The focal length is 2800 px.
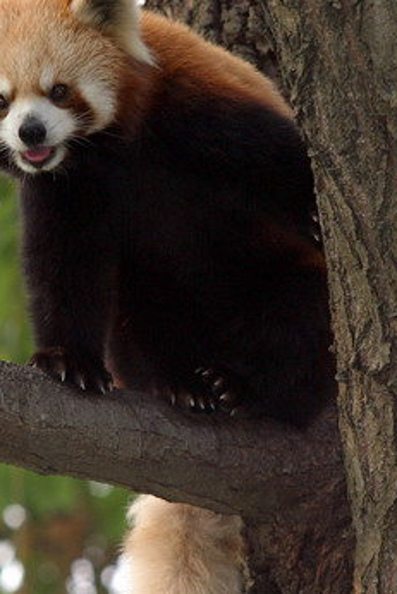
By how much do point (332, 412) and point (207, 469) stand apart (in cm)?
67

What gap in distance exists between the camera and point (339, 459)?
5.36 meters

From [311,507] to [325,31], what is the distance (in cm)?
144

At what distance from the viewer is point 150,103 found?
618cm

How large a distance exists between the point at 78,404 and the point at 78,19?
1.86 m

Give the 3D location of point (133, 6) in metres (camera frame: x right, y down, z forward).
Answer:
(-0.15, -0.65, 6.30)

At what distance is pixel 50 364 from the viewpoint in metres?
5.54

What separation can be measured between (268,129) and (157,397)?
26.4 inches

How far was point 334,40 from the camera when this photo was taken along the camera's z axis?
4146 mm

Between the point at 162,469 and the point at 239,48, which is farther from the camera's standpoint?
the point at 239,48

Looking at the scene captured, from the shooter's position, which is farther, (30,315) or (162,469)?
(30,315)

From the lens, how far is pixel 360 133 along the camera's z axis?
4.23 meters

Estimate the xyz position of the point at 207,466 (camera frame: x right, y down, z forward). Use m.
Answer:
(0.02, 0.31, 5.05)

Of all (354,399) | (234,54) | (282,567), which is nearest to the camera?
(354,399)

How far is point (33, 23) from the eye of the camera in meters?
6.38

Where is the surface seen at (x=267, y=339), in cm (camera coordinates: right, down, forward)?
(15, 9, 597)

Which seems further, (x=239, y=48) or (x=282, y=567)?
(x=239, y=48)

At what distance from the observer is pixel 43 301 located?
6.06 meters

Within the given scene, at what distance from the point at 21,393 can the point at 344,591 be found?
0.97 metres

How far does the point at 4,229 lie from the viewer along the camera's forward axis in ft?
28.1

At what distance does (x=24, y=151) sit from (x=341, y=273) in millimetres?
1639

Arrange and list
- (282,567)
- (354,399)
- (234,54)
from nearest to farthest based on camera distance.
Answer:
1. (354,399)
2. (282,567)
3. (234,54)

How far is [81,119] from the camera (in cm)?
616
